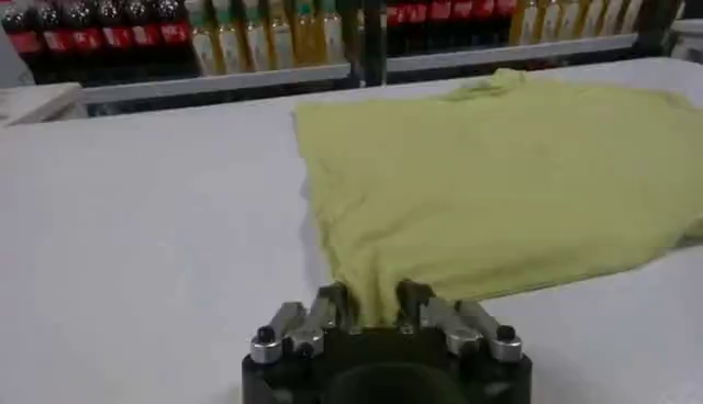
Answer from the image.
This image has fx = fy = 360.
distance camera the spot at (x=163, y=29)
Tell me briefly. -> Depth: 93.5 cm.
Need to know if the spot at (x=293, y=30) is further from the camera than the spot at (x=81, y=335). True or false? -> true
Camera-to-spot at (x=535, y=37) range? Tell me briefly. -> Roughly 115.0 cm.
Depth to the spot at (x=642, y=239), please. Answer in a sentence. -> Its depth is about 25.5 cm.
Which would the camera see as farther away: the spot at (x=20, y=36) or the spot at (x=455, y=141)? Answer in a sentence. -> It's the spot at (x=20, y=36).
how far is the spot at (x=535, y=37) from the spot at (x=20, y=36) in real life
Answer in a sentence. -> It comes to 143.3 cm.
